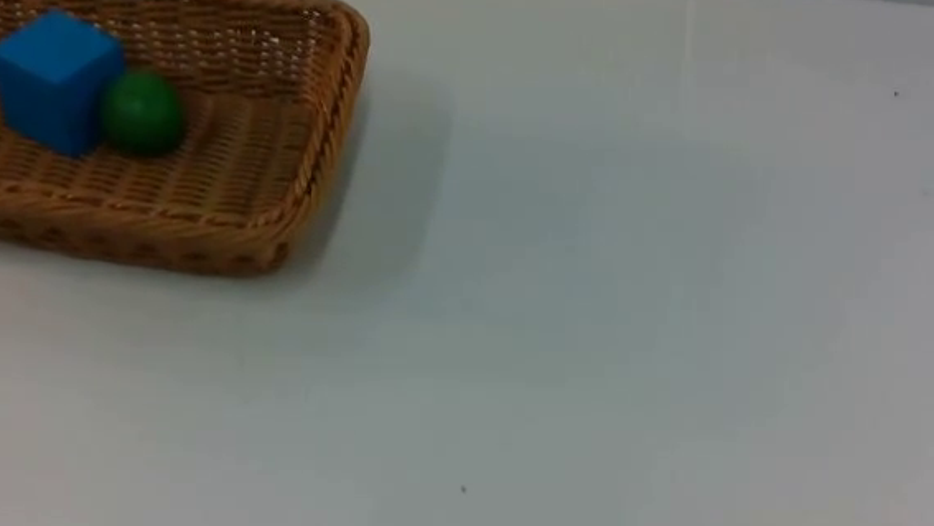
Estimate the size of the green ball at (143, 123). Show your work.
Physical size ≈ 4.5 cm
Endpoints: (143, 71), (143, 154)
Size in the image = 154 - 71 = 83 px
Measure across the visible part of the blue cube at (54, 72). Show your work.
Physical size ≈ 7.0 cm
Endpoints: (26, 136), (77, 20)
Size in the image = sqrt((77 - 26)^2 + (136 - 20)^2) = 127 px
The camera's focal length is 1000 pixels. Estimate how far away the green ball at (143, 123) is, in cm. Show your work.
Depth = focal length * physical size / size in the image = 1000 * 4.5 / 83 = 54.2 cm
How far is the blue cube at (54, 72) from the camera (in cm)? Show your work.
Depth = focal length * physical size / size in the image = 1000 * 7.0 / 127 = 55.1 cm
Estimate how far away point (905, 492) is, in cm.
45.1
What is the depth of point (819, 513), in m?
0.443
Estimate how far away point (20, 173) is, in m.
0.559
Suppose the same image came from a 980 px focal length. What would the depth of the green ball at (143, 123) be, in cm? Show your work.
Depth = focal length * physical size / size in the image = 980 * 4.5 / 83 = 53.1 cm
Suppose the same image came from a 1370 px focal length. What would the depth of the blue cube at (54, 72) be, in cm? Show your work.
Depth = focal length * physical size / size in the image = 1370 * 7.0 / 127 = 75.5 cm
